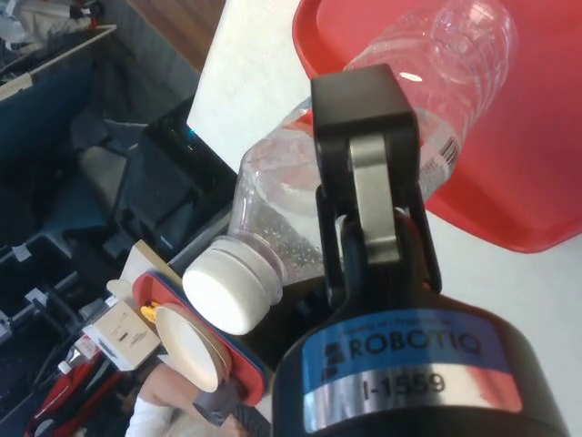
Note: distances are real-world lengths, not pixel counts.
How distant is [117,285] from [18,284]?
10.262 ft

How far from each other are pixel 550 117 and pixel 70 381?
250.0 centimetres

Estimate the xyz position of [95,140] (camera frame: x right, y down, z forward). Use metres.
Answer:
(-0.954, -0.424, 2.694)

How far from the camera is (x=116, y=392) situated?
419.9 cm

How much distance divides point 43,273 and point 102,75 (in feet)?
7.627

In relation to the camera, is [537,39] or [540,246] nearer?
[537,39]

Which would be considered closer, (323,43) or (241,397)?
(323,43)

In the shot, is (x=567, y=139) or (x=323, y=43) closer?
(x=567, y=139)

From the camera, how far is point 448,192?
43.1 cm

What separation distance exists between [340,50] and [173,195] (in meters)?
1.127

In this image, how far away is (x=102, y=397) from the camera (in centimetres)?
262.2

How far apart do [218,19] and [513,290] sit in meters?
0.377

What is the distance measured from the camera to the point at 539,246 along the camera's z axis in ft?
1.360

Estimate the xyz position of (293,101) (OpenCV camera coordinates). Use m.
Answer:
(0.000, -0.116, 0.506)

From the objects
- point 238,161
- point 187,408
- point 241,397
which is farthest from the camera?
point 187,408

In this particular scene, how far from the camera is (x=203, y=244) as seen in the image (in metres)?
1.548

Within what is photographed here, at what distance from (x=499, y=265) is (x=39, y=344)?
13.870ft

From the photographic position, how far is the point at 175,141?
1413 millimetres

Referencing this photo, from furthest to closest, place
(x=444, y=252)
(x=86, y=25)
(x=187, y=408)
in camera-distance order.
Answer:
(x=86, y=25) → (x=187, y=408) → (x=444, y=252)

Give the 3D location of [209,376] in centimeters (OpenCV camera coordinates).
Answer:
(-18.8, 33.4, 125.2)

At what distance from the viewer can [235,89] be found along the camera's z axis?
1.803ft

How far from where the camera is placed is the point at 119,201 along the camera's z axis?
6.766ft

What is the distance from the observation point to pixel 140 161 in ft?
4.911
